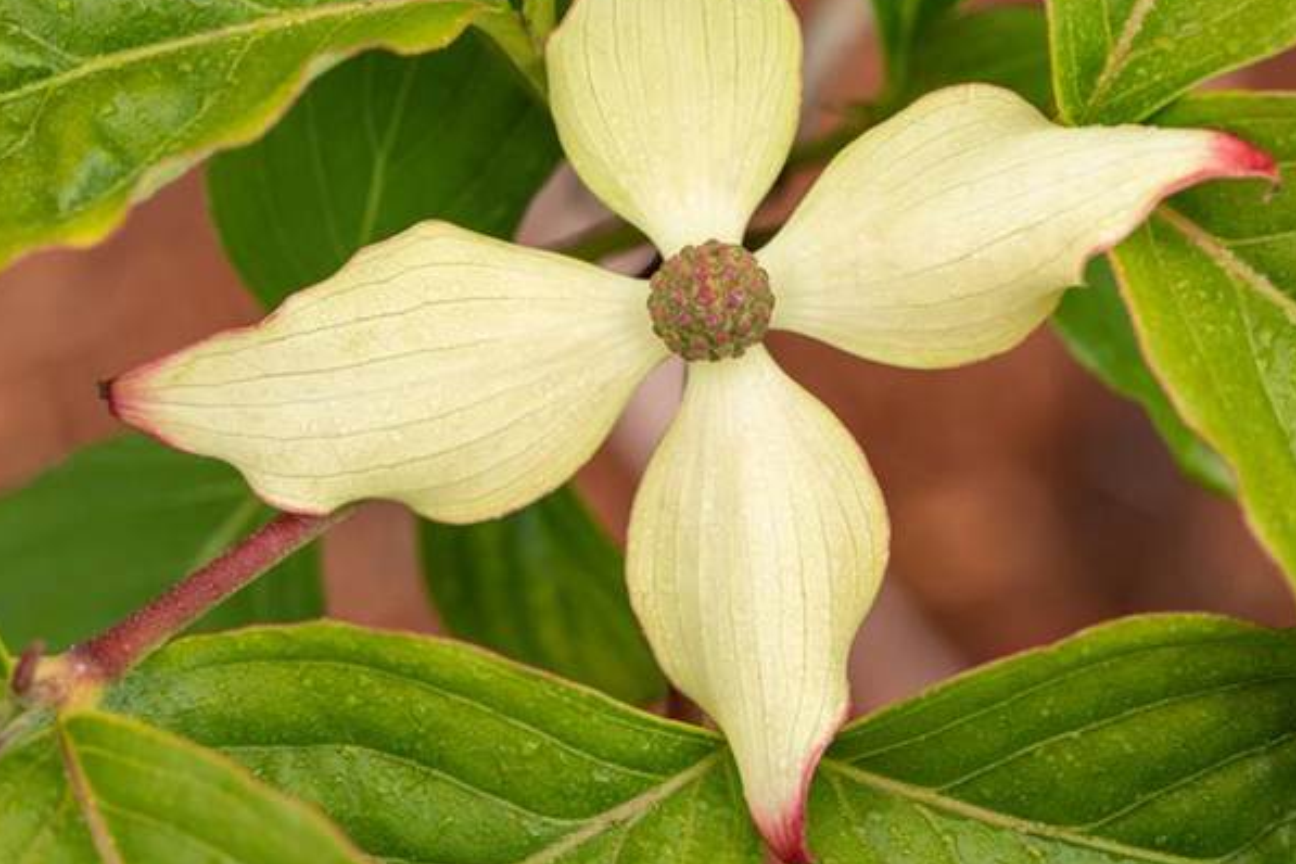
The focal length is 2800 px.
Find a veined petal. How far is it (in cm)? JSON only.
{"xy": [411, 378], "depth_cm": 20.3}
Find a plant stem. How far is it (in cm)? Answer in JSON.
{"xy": [194, 598], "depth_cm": 20.3}
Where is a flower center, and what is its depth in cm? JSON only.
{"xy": [710, 302], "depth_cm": 20.7}
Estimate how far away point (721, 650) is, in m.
0.20
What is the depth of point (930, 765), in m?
0.21
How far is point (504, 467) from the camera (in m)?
0.21
